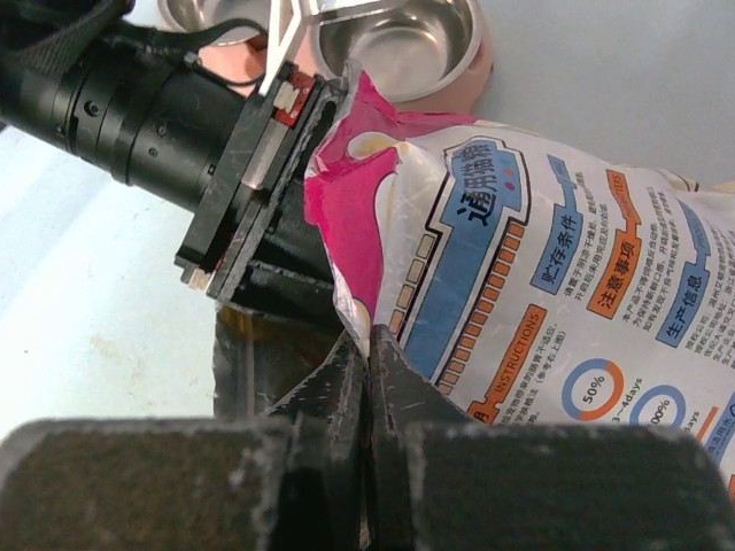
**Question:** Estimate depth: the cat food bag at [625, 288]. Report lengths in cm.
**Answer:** 16.8

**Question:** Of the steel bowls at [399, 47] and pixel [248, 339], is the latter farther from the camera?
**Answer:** no

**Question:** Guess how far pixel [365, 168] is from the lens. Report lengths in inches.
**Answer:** 5.7

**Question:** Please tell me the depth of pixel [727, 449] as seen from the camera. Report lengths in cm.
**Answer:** 18.4

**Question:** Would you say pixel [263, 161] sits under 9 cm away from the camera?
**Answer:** no

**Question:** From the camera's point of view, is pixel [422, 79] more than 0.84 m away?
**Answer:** no

